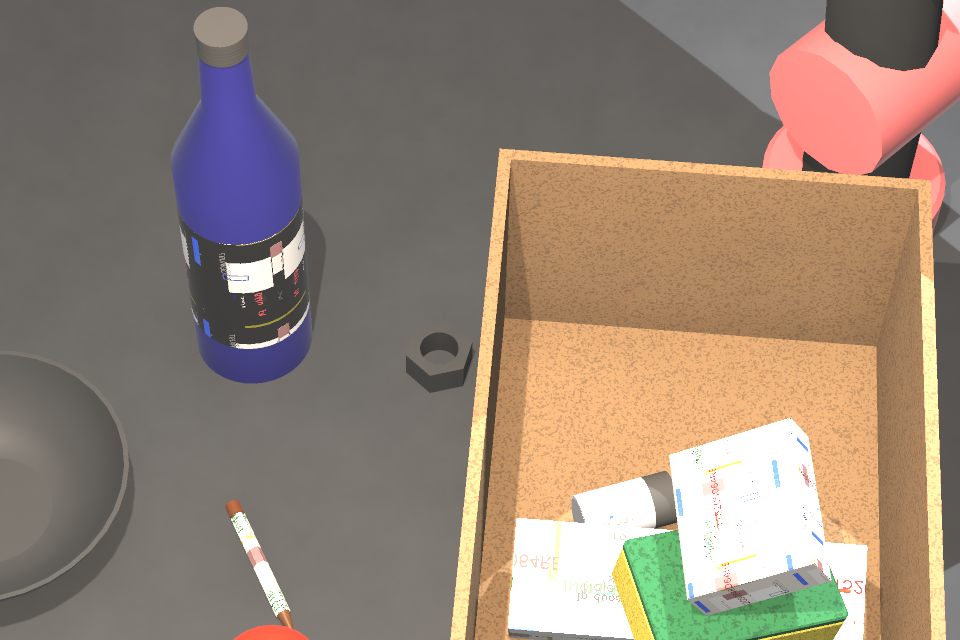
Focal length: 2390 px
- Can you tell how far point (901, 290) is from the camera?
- about 1.47 metres
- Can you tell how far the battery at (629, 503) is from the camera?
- about 1.46 metres
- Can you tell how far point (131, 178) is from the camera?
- about 1.64 metres
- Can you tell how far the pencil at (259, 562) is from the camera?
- about 1.46 metres
